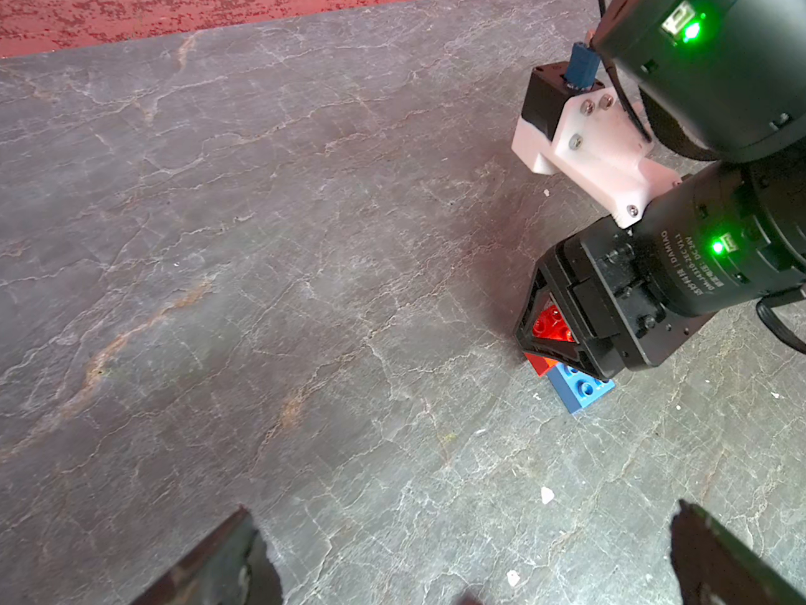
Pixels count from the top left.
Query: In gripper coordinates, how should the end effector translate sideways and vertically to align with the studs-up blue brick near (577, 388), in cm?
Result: 8 centimeters right / 10 centimeters down
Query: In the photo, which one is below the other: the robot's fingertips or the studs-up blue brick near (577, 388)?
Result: the robot's fingertips
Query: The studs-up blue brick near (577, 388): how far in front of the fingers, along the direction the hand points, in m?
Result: 0.17 meters
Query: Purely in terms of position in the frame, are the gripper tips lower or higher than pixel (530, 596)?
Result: higher
